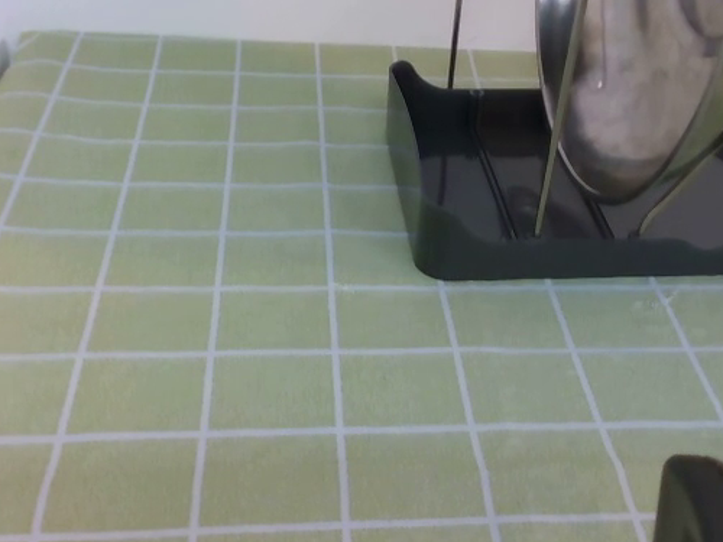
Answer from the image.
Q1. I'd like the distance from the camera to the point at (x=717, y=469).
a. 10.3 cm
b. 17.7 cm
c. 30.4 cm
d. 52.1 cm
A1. a.

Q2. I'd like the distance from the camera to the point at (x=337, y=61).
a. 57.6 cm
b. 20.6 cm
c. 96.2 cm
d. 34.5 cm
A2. a.

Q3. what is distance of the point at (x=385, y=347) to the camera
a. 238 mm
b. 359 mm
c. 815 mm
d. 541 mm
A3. b.

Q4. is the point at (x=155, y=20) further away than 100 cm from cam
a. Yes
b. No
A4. b.

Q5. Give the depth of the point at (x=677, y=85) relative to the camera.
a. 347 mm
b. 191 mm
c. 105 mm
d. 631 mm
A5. a.

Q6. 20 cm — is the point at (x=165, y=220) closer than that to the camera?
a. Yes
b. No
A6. b.

